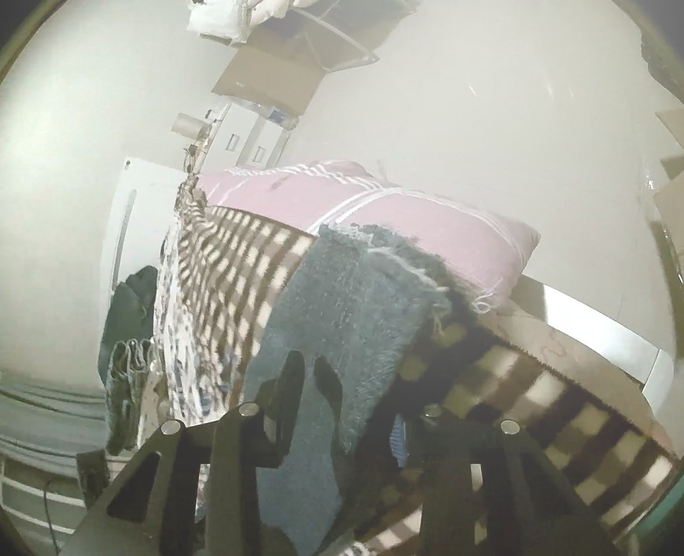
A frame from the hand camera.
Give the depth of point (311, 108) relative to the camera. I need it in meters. 1.25
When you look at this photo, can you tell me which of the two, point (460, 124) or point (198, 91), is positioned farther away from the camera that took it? point (198, 91)
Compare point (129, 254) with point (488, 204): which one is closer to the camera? point (488, 204)
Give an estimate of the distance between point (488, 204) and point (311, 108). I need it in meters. 1.19
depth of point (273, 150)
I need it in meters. 1.34
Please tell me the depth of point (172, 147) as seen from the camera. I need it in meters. 1.28
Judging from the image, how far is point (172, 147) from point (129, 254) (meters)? 0.74
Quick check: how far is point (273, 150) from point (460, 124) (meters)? 1.08
